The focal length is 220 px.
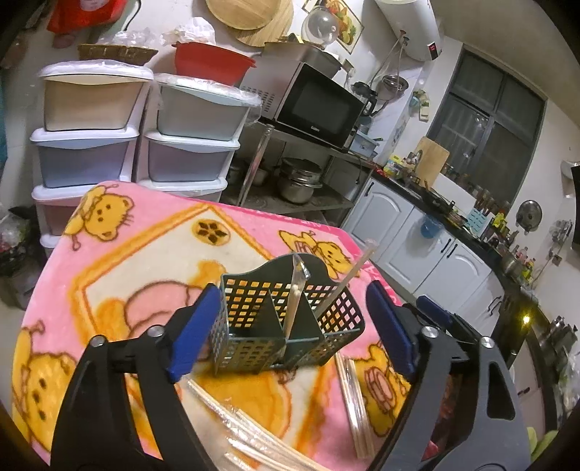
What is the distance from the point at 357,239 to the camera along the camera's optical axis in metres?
1.81

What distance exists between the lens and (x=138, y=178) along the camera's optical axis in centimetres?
57.1

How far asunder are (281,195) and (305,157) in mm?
566

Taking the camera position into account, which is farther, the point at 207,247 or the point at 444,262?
the point at 444,262

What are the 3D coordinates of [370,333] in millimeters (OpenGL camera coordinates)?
(164, -206, -399)

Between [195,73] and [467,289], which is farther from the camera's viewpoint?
[467,289]

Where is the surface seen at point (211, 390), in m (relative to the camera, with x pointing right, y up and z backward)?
(-0.095, -0.194, -0.209)

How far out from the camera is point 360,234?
178.9cm

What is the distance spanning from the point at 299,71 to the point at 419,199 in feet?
4.15

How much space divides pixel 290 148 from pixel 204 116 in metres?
0.92

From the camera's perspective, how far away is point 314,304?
0.31 metres

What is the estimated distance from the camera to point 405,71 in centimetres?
146.3

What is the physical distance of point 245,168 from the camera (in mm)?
1095

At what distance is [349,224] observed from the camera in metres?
1.83

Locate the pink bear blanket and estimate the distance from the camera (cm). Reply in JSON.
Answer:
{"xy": [144, 261], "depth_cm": 32.4}

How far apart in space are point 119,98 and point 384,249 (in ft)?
6.02

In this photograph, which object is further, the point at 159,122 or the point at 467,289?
the point at 467,289

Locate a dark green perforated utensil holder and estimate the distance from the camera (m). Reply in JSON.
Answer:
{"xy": [286, 319], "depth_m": 0.194}

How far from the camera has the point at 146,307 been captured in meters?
0.26
